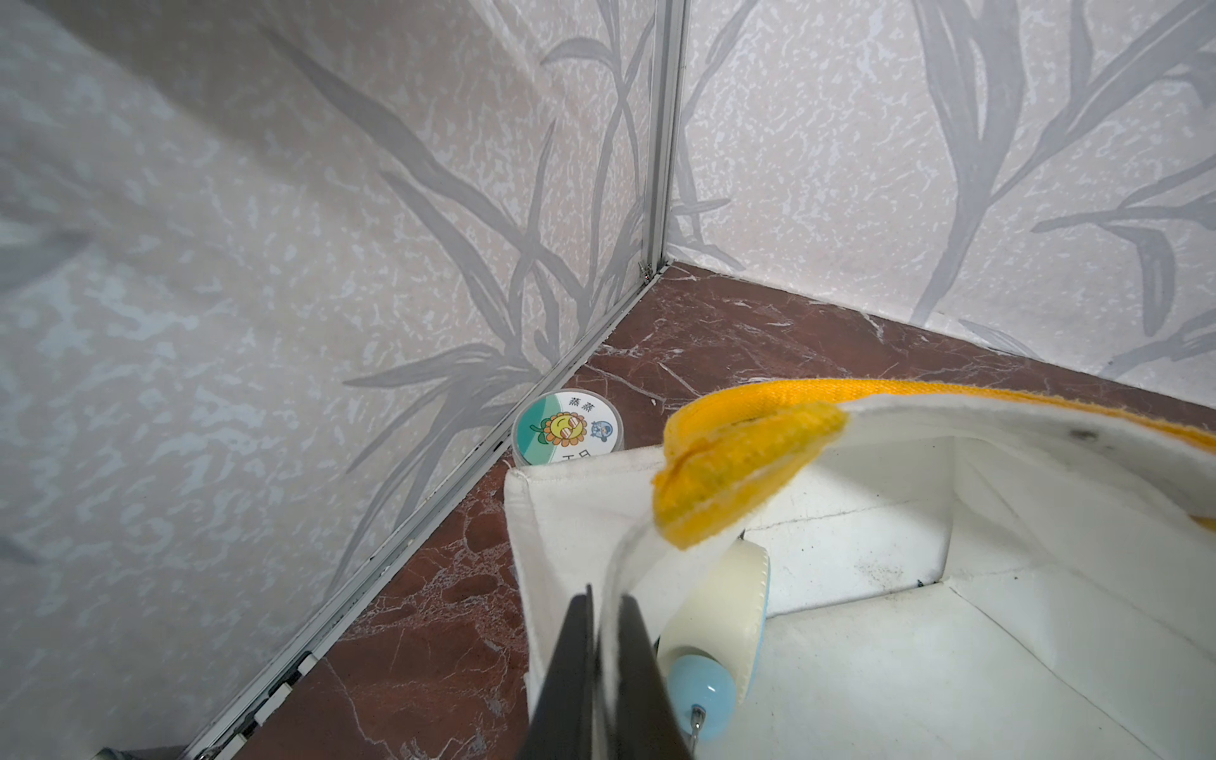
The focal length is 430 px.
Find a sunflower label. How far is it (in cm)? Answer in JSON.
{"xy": [567, 425], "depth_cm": 31.5}
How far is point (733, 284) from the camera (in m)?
0.625
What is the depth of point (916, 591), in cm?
29.1
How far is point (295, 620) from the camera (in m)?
0.335
